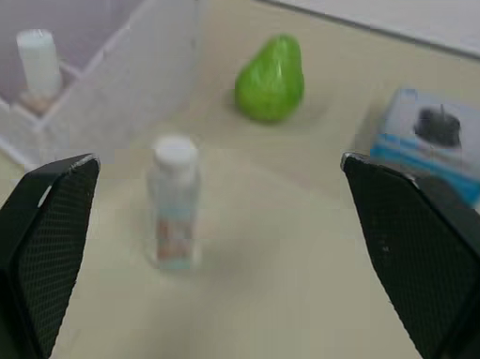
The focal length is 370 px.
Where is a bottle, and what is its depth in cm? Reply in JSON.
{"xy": [174, 176], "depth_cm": 19.8}
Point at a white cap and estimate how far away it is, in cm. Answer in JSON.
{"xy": [176, 152], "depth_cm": 19.6}
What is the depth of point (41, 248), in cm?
6.5
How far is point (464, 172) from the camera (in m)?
0.271
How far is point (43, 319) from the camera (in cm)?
6.6
